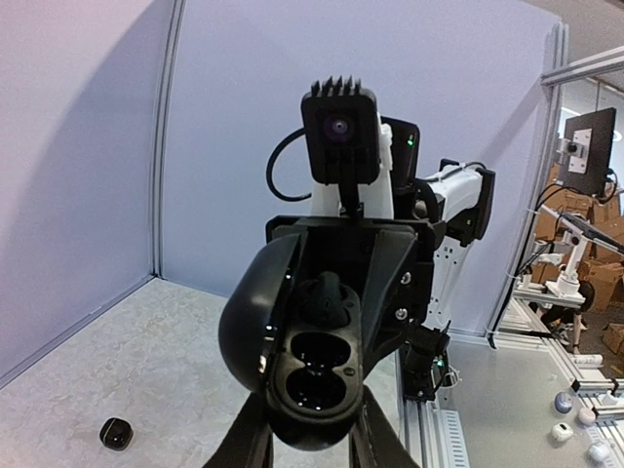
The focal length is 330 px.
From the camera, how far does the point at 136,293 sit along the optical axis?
0.808 m

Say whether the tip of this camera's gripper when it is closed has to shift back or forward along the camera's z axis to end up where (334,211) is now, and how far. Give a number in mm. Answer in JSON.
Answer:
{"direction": "forward", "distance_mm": 103}

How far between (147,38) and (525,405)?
127.3 centimetres

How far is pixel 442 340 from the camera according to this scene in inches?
23.76

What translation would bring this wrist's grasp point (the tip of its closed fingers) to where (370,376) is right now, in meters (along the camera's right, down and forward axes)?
(0.128, 0.261, 0.560)

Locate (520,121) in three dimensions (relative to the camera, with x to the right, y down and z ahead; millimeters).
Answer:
(525, -270, 685)

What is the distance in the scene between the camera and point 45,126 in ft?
1.558

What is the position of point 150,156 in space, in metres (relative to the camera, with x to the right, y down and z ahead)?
(-0.454, -0.208, 0.860)

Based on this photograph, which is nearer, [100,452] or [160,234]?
[100,452]

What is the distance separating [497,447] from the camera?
46.0 cm

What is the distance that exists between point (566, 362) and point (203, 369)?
3.209 ft

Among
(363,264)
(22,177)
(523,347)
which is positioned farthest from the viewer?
(523,347)

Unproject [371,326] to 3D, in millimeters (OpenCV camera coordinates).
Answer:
(24, 37, 122)

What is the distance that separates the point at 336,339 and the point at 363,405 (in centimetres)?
2.0

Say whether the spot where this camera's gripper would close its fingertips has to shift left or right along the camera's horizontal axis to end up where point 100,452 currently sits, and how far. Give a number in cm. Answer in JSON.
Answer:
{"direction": "left", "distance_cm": 31.5}

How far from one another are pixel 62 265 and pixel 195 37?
2.231 ft

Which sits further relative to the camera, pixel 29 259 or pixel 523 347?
pixel 523 347

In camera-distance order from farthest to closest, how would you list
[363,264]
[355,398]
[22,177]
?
1. [22,177]
2. [363,264]
3. [355,398]

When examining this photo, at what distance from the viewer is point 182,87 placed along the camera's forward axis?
0.825 meters

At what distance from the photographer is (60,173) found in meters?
0.544

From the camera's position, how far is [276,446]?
17.82 inches

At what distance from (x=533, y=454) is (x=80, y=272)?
1.041 meters

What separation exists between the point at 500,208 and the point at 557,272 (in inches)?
31.06

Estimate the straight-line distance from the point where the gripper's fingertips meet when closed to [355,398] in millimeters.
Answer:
25

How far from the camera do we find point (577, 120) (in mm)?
654

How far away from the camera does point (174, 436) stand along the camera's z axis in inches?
16.86

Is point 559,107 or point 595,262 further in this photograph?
point 595,262
